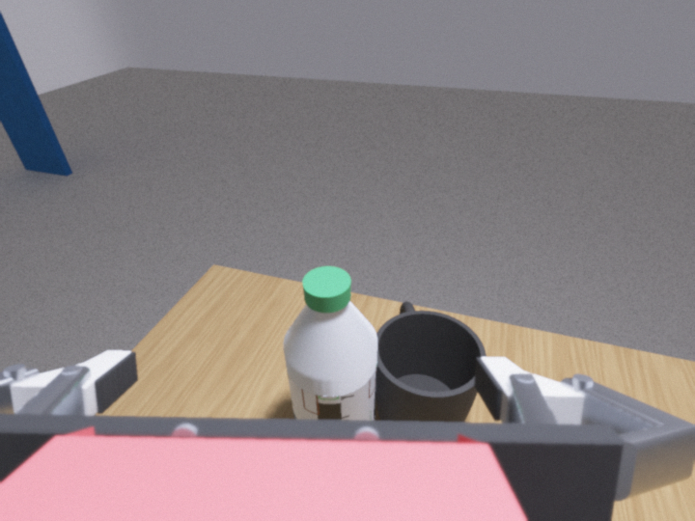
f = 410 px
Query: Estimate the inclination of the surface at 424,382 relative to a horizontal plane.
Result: 0 deg
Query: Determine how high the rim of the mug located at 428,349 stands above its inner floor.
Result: 7.8 cm
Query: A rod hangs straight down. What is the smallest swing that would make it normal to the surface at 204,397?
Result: 0 deg
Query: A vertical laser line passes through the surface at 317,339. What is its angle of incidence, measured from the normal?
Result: 61 deg
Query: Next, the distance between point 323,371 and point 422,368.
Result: 17.3 cm
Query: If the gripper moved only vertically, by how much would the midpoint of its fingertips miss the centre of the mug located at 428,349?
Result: 16.3 cm
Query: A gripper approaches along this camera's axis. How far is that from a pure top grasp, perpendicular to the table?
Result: 53 deg
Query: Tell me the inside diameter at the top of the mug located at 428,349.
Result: 8.2 cm
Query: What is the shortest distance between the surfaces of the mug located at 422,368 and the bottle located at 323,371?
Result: 0.4 cm
